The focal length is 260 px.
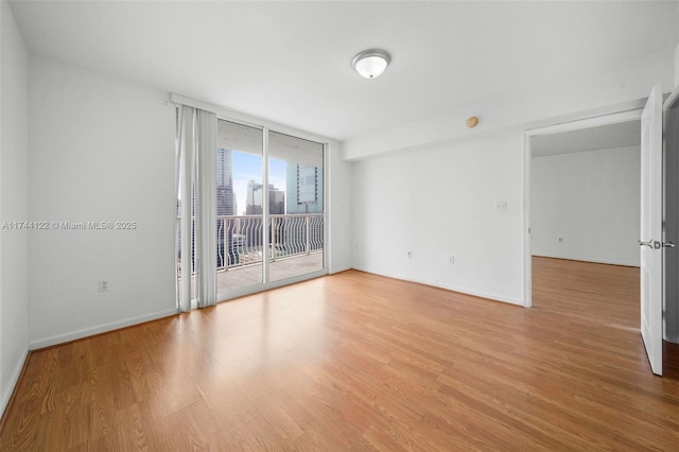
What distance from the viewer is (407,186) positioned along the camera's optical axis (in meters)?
4.38

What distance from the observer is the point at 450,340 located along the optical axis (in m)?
2.36

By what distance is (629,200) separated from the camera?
527 cm

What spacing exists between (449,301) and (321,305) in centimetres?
167

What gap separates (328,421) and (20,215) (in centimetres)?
274

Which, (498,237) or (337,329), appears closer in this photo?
(337,329)

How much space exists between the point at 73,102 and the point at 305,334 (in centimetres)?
305

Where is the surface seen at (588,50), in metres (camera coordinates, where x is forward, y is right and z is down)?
(2.13, 2.07, -1.46)

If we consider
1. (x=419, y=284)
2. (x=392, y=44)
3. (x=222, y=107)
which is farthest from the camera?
(x=419, y=284)

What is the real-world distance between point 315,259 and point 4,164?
4.50m

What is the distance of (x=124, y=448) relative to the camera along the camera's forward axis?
4.22 ft

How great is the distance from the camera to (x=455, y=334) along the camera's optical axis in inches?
97.2

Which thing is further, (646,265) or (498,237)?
(498,237)

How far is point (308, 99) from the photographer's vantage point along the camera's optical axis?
3.08 metres

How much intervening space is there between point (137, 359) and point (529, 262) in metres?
4.19

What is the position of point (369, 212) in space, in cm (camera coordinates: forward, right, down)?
(502, 59, -26)

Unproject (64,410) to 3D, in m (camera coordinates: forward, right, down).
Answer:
(1.54, -1.65, 1.10)

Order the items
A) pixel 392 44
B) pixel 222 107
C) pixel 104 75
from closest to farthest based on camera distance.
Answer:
1. pixel 392 44
2. pixel 104 75
3. pixel 222 107

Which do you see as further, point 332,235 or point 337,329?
point 332,235

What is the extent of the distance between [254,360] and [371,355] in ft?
3.13

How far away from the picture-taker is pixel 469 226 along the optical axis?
368cm

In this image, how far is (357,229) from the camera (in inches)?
207

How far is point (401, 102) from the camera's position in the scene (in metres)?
3.17
